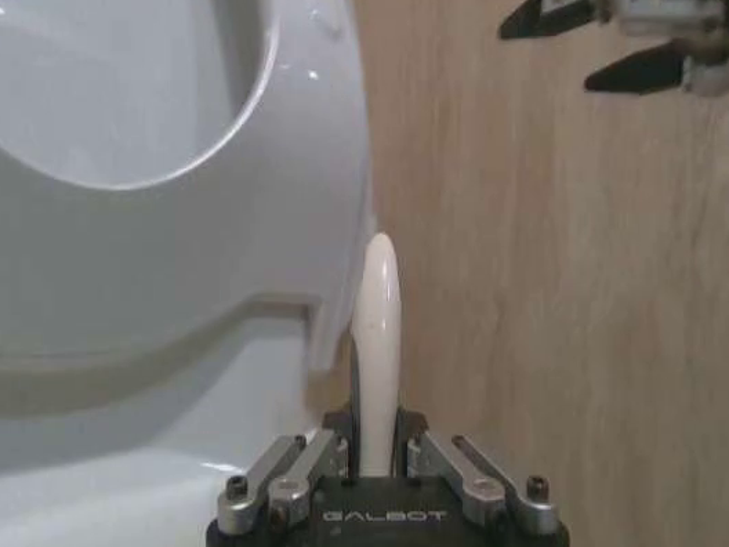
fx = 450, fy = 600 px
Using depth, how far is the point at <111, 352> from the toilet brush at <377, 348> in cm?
15.1
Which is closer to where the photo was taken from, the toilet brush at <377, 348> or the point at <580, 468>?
toilet brush at <377, 348>
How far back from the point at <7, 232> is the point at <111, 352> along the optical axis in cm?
4.6
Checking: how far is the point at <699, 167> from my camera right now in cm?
45.5
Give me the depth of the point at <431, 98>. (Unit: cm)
67.0
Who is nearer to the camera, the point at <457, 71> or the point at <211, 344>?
point at <211, 344>
